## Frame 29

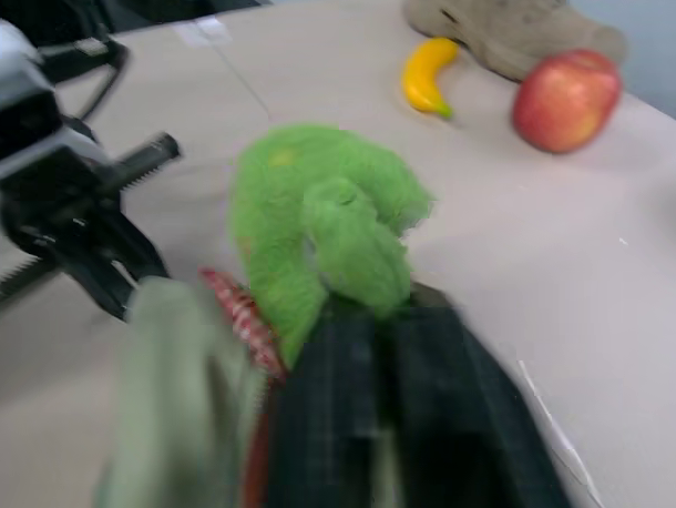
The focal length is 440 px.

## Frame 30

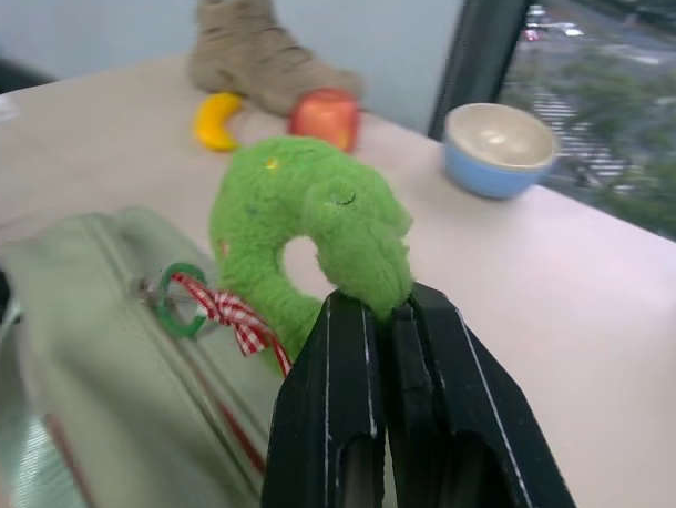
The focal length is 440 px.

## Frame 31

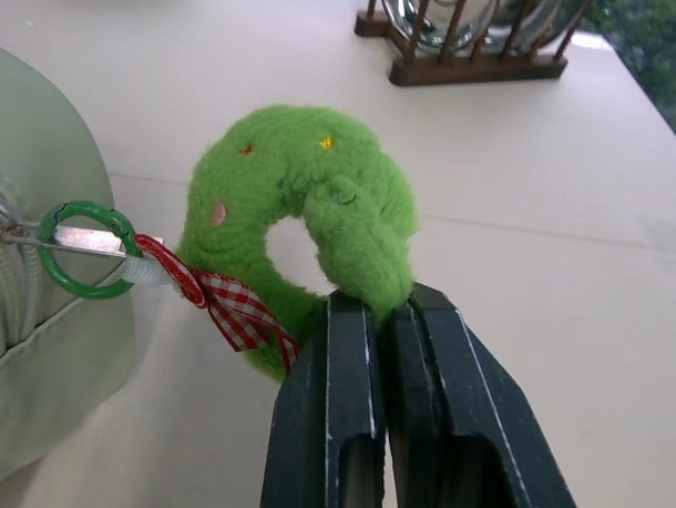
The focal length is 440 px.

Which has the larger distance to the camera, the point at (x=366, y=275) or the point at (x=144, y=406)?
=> point at (x=144, y=406)
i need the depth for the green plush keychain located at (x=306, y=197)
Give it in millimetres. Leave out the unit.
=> 94
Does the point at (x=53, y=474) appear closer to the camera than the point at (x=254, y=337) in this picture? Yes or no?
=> no
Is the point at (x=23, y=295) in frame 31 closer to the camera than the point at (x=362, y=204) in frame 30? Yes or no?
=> no
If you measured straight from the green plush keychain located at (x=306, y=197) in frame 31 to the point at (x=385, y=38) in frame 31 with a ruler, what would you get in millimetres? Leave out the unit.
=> 463
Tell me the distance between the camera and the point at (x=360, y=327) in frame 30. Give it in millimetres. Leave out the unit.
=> 72
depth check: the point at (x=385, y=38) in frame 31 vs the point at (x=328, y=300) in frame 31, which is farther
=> point at (x=385, y=38) in frame 31
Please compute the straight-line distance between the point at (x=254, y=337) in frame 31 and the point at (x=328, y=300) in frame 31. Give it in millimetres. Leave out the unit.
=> 24
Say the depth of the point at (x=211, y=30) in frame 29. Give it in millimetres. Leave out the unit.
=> 530
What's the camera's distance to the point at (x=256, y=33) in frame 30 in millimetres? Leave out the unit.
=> 564
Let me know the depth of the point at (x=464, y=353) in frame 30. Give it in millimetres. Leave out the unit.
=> 67
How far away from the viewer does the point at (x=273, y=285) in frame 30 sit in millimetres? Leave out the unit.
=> 104
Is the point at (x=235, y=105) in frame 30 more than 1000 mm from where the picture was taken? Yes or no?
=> no
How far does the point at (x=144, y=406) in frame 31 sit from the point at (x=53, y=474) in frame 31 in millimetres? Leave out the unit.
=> 42
